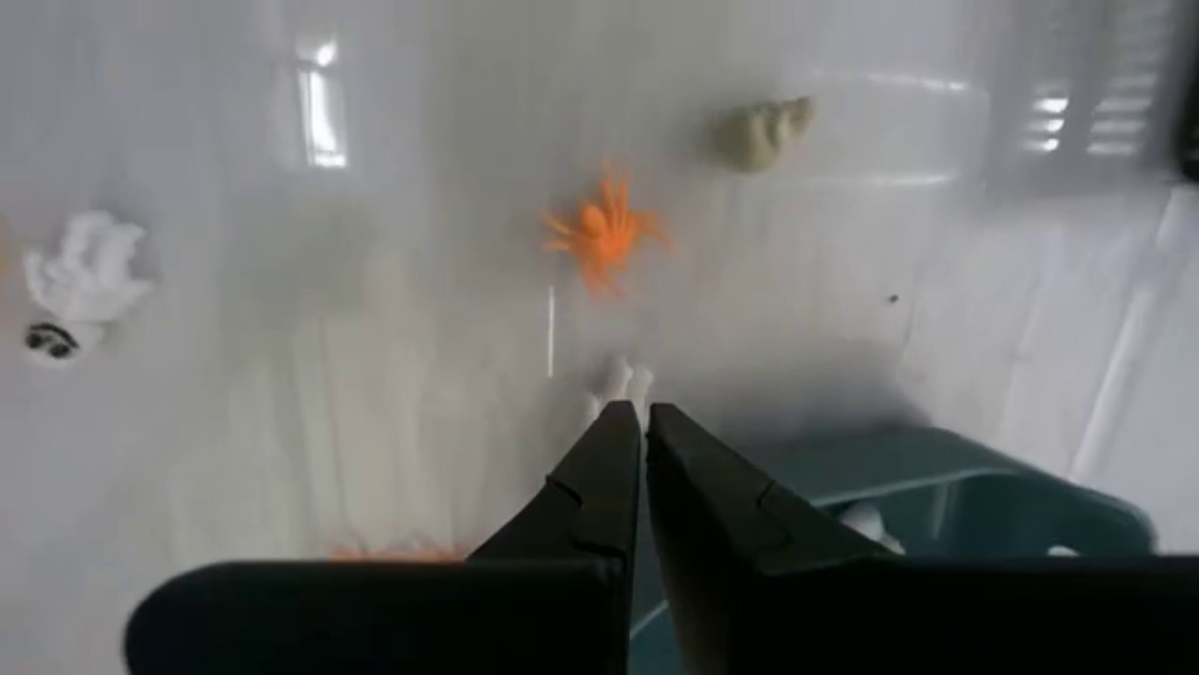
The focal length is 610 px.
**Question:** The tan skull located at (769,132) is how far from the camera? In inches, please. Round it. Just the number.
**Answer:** 6

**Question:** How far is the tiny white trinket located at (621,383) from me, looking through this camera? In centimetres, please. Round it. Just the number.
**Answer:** 17

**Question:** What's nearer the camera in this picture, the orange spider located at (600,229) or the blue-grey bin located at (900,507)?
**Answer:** orange spider

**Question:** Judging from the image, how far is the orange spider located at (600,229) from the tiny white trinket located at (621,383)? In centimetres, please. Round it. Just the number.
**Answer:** 4

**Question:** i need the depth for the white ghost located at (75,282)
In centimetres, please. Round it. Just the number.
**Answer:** 12

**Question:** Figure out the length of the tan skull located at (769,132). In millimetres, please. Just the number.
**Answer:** 23

